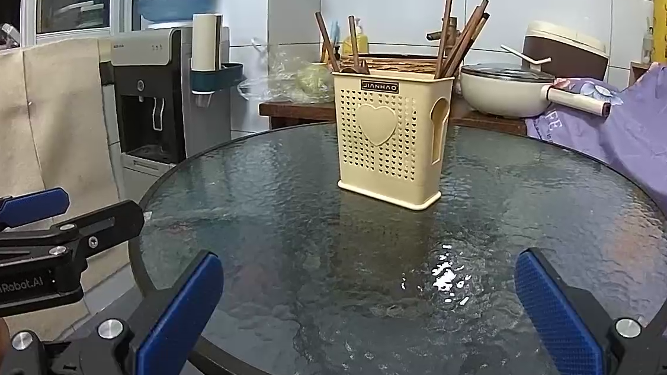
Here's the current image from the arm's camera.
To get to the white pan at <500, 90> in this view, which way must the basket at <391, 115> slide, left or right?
right

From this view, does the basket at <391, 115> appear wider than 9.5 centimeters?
Yes.

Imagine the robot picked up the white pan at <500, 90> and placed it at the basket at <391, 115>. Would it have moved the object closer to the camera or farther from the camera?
closer

